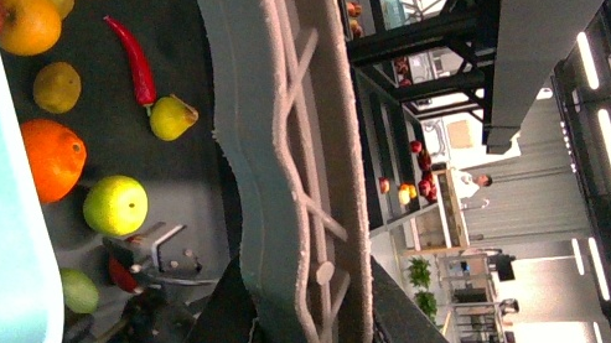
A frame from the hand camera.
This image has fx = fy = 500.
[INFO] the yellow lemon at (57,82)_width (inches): 2
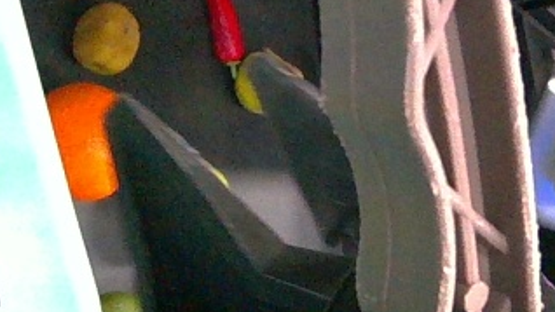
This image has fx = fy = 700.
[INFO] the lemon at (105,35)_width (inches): 2
